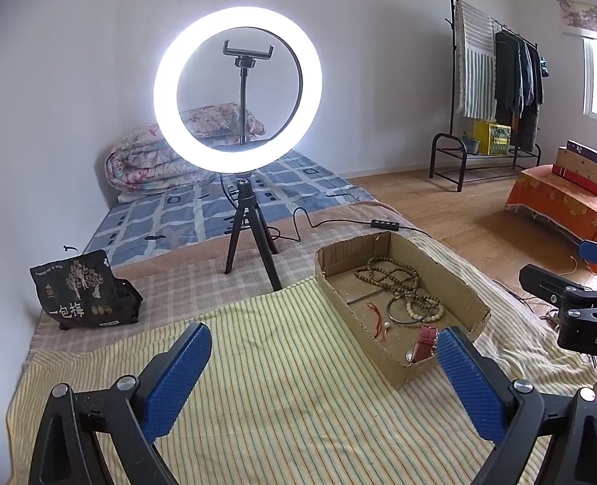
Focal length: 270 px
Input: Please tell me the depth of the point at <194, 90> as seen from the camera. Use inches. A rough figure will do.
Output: approximately 53 in
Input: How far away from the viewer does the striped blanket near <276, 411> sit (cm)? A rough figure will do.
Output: approximately 28 cm
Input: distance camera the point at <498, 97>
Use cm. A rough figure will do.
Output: approximately 153 cm
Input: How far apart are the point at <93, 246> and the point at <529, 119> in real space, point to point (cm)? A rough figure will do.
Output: approximately 303 cm
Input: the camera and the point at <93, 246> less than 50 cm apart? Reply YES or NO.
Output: NO
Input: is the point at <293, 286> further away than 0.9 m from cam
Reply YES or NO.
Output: NO
